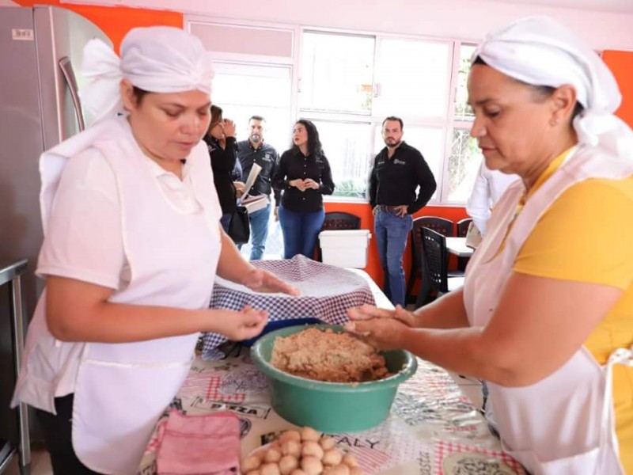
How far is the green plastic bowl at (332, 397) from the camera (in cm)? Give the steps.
Edges: (250, 350), (392, 404)
True span ≈ 30.5 cm
Span in the image = √((392 - 250)² + (404 - 350)²) = 152 px
Focal length ≈ 470 px
Distance = focal length · true span / span in the image = 470 · 30.5 / 152 = 94.3 cm
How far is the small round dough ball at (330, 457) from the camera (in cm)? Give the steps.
Edges: (322, 458), (342, 458)
True span ≈ 3.5 cm
Span in the image = 342 - 322 = 20 px
Distance = focal length · true span / span in the image = 470 · 3.5 / 20 = 82.2 cm
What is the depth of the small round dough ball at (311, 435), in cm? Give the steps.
Edges: (300, 434), (321, 435)
True span ≈ 3.8 cm
Span in the image = √((321 - 300)² + (435 - 434)²) = 21 px
Distance = focal length · true span / span in the image = 470 · 3.8 / 21 = 85.0 cm
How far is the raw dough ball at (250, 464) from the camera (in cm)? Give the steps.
Edges: (240, 466), (261, 460)
True span ≈ 3.7 cm
Span in the image = √((261 - 240)² + (466 - 460)²) = 22 px
Distance = focal length · true span / span in the image = 470 · 3.7 / 22 = 79.0 cm
